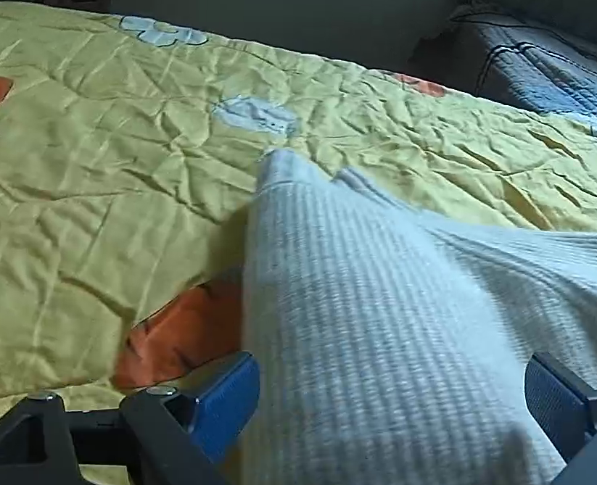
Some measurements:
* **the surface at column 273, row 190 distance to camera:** 28 cm.
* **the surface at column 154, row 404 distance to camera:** 10 cm.
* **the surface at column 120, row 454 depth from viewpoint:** 9 cm.
